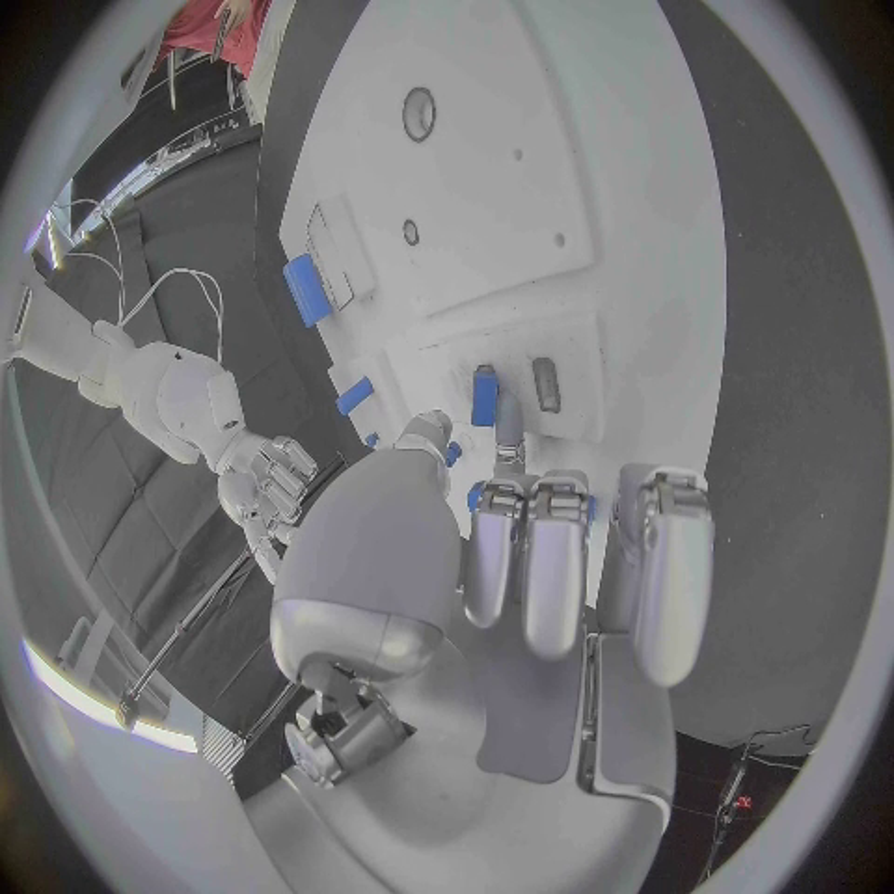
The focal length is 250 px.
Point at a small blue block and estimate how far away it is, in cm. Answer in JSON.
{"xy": [302, 278], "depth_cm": 20.8}
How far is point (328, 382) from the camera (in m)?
0.42
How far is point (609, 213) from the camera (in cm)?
6.6
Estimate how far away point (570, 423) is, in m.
0.12
